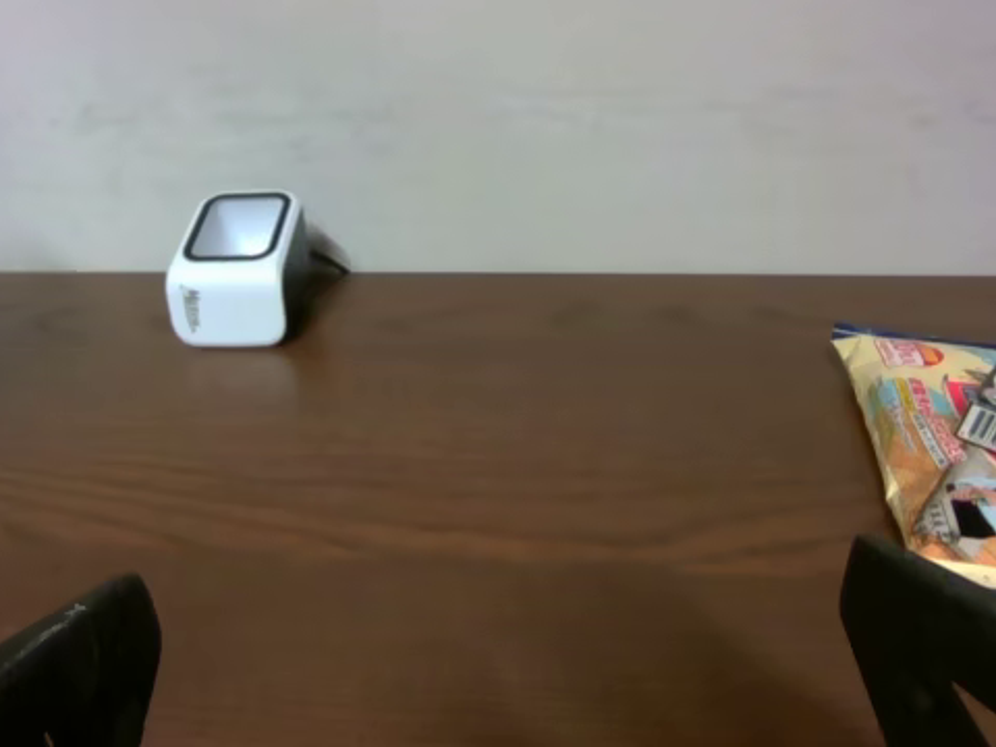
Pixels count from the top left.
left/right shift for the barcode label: 24.3 cm to the right.
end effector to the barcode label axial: 20.9 cm.
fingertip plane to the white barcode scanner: 39.9 cm.
